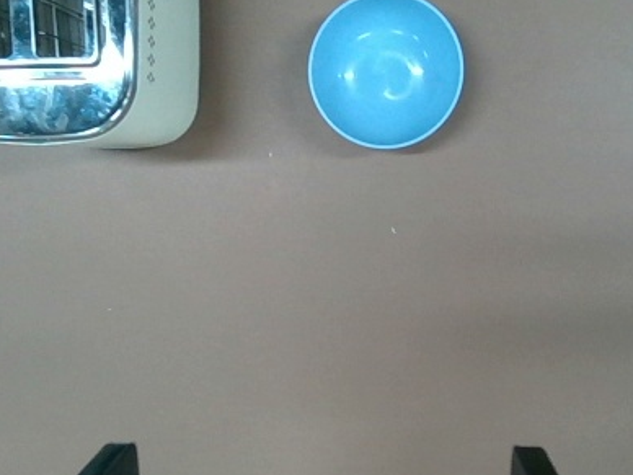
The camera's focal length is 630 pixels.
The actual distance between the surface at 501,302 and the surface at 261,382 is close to 25.3 cm.
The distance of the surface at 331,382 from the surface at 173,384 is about 16.1 cm.
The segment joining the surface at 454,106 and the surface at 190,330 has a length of 33.6 cm.
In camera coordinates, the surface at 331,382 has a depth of 63.5 cm.
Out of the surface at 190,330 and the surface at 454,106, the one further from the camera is the surface at 190,330.
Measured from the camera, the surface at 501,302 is 61.0 cm away.
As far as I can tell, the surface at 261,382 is 64.2 cm from the camera.
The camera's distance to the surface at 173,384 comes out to 65.1 cm.
